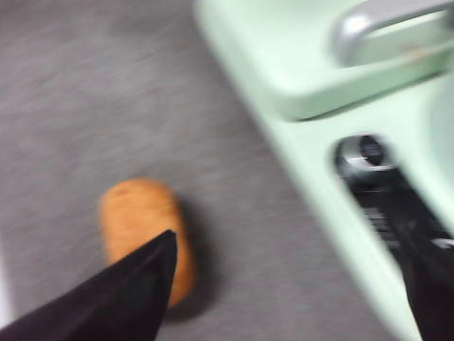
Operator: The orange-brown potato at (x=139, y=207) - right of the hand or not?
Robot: no
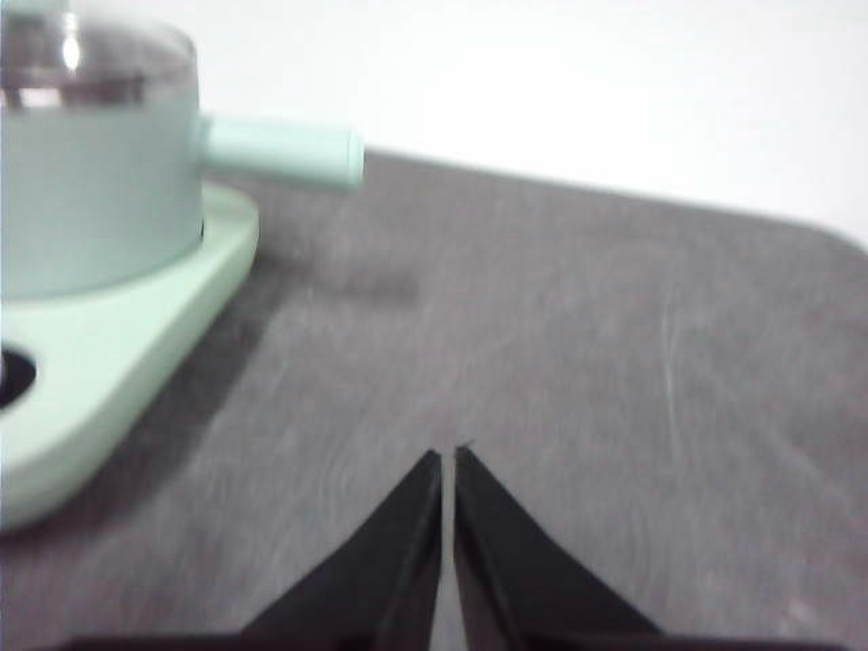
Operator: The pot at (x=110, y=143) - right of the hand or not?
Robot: no
